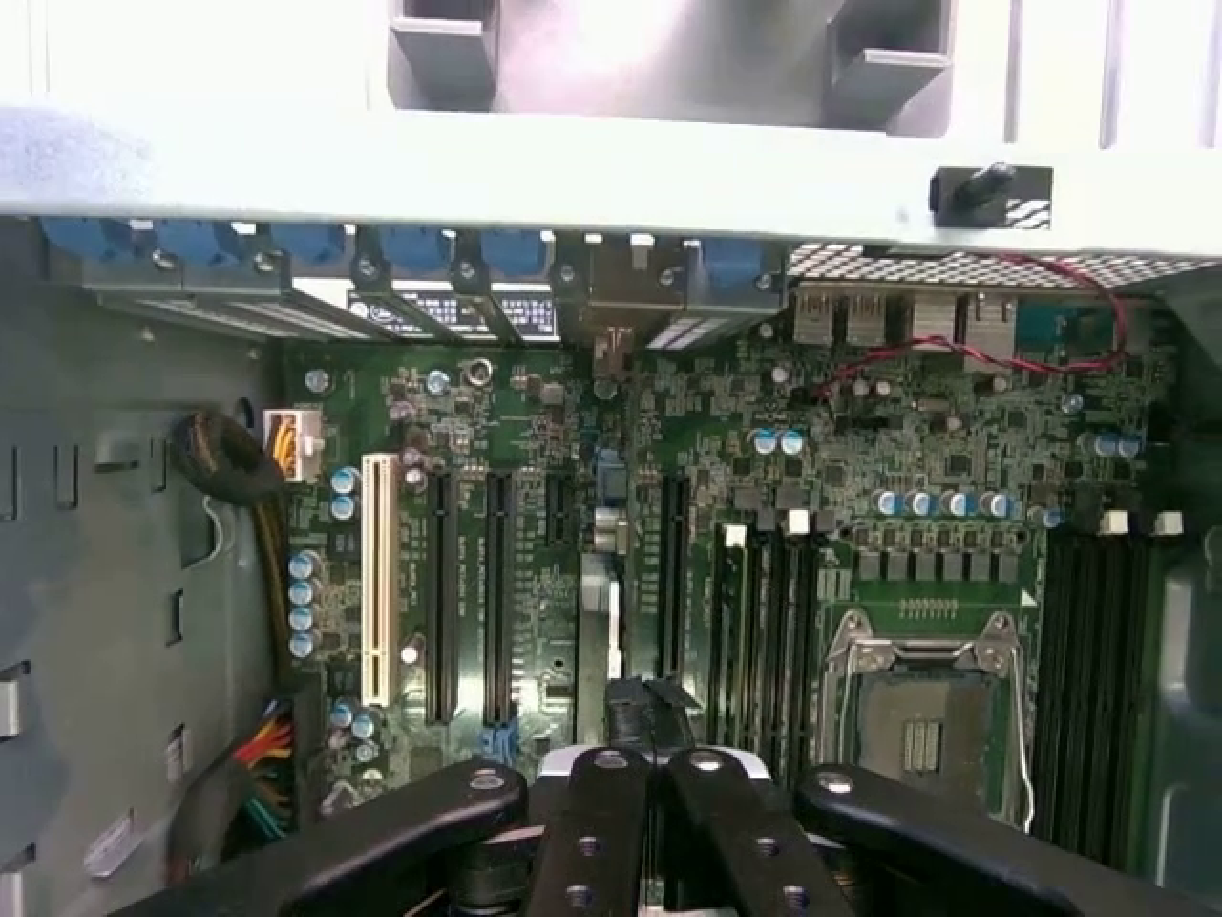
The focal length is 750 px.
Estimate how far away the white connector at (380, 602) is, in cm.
25.6
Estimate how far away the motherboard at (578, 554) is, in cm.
27.2
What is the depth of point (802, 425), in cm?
26.8
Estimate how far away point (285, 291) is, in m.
0.154
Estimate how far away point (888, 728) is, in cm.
27.6
